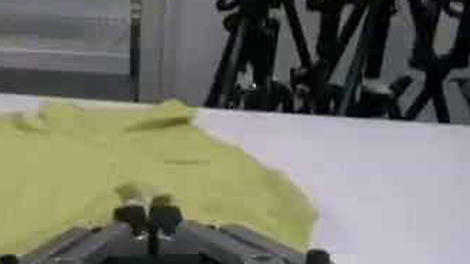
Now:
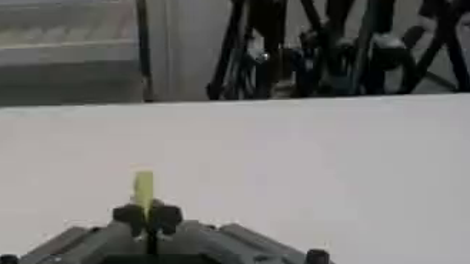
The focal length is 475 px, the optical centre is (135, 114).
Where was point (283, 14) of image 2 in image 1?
[274, 47]
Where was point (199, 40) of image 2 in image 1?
[194, 68]
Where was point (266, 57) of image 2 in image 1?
[254, 88]
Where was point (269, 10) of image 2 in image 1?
[260, 42]
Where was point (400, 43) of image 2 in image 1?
[388, 90]
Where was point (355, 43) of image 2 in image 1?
[343, 85]
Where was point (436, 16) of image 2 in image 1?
[424, 68]
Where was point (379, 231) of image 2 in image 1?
[324, 231]
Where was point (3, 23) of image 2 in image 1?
[3, 29]
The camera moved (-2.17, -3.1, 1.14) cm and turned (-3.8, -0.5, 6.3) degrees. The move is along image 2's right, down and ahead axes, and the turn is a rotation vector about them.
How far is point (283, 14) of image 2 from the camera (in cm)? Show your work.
Same point in image 1: (274, 47)
Lens distortion: small
Corrected for the turn = (274, 47) rotated by (3.8, 0.5, -6.3) degrees = (270, -1)
Parallax in y = -1 - 14 = -15 px
Pixels from centre = -1 - 114 = -115 px
Depth = (focal length × move down - pixels from centre × move ahead) / parallax = (475 × (-3.1) - (-115) × 1.14) / (-15) = (-1472.5 - (-131.1)) / (-15) = -1341.4 / (-15) = 89.4 cm
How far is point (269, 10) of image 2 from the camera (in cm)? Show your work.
Same point in image 1: (260, 42)
Lens distortion: small
Corrected for the turn = (260, 42) rotated by (3.8, 0.5, -6.3) degrees = (256, -5)
Parallax in y = -5 - 10 = -15 px
Pixels from centre = -5 - 114 = -119 px
Depth = (focal length × move down - pixels from centre × move ahead) / parallax = (475 × (-3.1) - (-119) × 1.14) / (-15) = (-1472.5 - (-135.66)) / (-15) = -1336.84 / (-15) = 89.1 cm
